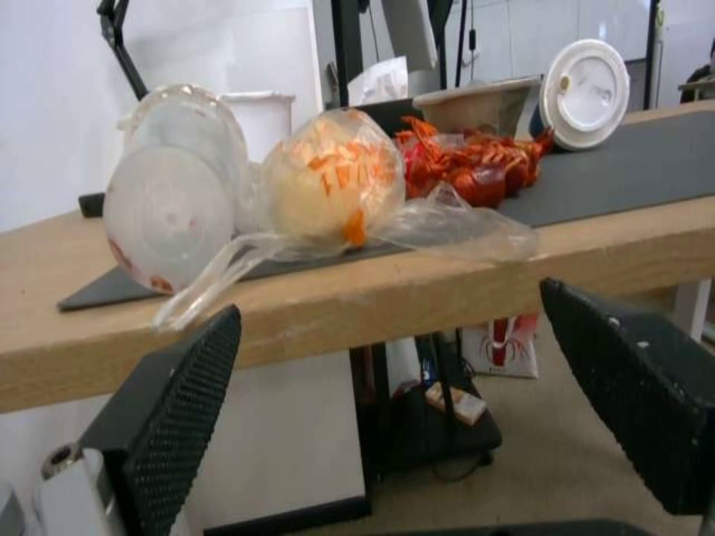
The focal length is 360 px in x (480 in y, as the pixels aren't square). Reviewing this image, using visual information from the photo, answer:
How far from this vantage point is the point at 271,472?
94.8 centimetres

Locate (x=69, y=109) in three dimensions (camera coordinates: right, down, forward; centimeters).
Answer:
(-59.0, -25.4, 72.2)

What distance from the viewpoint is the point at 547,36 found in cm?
245.0

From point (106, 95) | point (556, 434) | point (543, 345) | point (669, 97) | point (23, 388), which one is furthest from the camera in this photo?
point (669, 97)

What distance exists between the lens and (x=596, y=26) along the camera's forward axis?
8.071 ft

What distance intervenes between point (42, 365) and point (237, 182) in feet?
0.34

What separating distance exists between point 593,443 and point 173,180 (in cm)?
129.3

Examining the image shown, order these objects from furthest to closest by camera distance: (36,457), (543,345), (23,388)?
(543,345) → (36,457) → (23,388)

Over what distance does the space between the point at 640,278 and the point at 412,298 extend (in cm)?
10.3

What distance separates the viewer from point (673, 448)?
2.76 inches

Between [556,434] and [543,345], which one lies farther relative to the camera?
[543,345]

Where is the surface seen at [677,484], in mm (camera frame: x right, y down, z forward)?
(62, 30, 71)

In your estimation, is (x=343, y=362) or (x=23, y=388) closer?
(x=23, y=388)

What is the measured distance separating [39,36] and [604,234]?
37.85 inches

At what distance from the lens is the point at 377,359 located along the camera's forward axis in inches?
41.02

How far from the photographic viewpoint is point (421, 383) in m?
1.30

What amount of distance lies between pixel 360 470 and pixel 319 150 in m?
0.91

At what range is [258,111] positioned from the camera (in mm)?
419

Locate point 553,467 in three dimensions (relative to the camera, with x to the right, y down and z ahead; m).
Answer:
(0.560, 0.416, 1.052)

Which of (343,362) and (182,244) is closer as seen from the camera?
(182,244)

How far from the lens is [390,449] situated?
1.08 m

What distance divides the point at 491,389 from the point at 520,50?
1.92m

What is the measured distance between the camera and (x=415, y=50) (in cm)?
129.8
